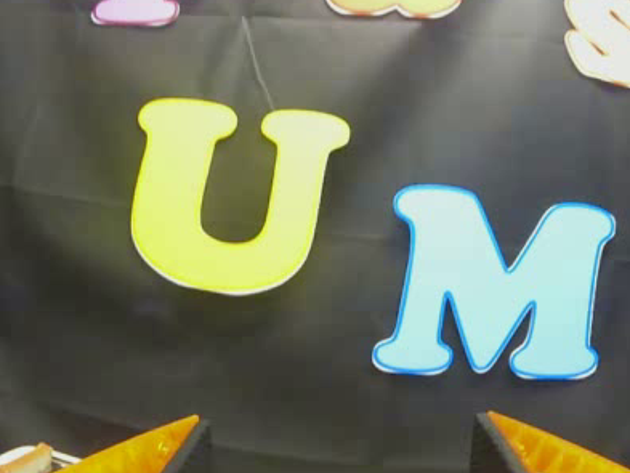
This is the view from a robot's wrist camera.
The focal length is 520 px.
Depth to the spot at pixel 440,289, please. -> Its depth is about 0.684m.
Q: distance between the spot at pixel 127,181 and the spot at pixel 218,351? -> My estimate is 0.309m.
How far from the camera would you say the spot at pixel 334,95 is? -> Around 0.740m.
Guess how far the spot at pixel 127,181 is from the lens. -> 0.736m from the camera.
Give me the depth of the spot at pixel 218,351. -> Depth: 0.694m.
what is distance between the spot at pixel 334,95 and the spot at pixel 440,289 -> Roughly 0.350m.
